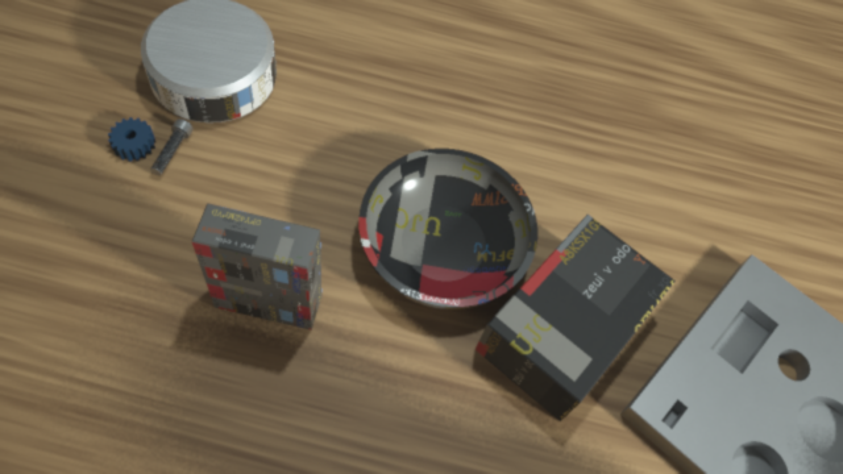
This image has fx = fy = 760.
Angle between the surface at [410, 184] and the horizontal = 42°
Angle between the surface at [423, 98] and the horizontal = 0°
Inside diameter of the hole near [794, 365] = 0.02 m
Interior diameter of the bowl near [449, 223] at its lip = 0.10 m
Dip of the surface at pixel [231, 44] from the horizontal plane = 0°
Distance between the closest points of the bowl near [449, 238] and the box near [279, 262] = 0.03 m
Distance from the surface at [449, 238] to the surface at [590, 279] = 0.09 m
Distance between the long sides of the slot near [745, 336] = 0.02 m
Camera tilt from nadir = 28°
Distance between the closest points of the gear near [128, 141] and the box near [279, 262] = 0.10 m
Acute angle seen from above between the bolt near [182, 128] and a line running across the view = 72°
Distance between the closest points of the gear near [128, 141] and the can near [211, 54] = 0.02 m
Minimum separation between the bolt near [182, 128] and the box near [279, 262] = 0.08 m
